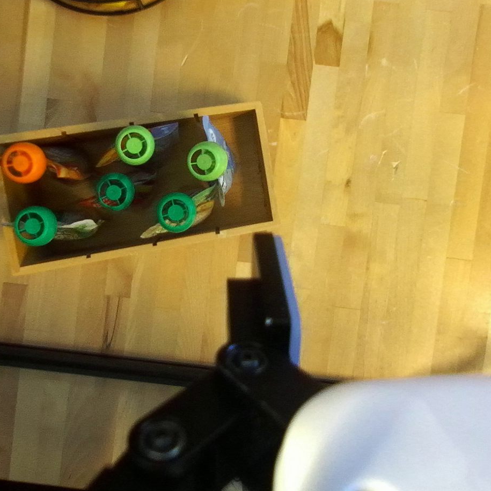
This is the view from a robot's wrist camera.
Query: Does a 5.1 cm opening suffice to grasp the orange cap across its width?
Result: yes
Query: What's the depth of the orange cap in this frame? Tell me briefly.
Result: 45.0 cm.
